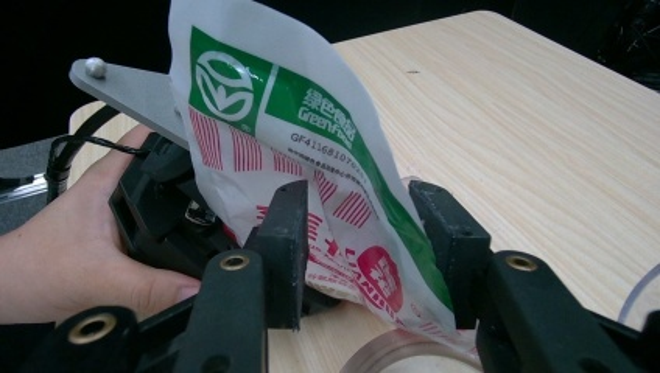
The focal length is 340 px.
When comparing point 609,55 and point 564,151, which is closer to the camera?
point 564,151

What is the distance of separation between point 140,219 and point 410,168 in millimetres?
220

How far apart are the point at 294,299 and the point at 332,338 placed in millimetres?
151

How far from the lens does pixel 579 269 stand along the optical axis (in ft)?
0.770

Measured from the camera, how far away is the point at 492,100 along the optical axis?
1.207ft

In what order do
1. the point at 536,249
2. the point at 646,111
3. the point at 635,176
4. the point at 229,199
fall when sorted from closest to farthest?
the point at 229,199 < the point at 536,249 < the point at 635,176 < the point at 646,111

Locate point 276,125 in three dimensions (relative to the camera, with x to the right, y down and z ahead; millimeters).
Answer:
(-14, -16, 86)

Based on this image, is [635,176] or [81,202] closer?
[81,202]

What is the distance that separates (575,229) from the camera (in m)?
0.257

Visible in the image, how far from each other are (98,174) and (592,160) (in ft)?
1.256

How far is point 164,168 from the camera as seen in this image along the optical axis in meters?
0.147

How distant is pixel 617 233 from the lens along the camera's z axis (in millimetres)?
254

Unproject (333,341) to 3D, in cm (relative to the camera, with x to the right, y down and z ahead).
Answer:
(0.3, 9.5, 20.7)

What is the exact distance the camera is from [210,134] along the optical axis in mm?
94

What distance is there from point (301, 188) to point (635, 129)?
1.301 ft

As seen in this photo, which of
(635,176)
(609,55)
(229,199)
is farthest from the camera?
(609,55)

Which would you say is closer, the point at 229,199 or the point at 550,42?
the point at 229,199

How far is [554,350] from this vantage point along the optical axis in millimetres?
48

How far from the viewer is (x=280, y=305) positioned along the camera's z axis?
74 mm

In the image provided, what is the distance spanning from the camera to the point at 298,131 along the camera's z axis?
8.6 cm

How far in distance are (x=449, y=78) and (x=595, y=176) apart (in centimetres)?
18.3

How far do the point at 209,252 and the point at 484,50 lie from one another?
1.425 ft

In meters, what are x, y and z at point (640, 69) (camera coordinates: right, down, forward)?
(1.345, -0.507, 1.456)
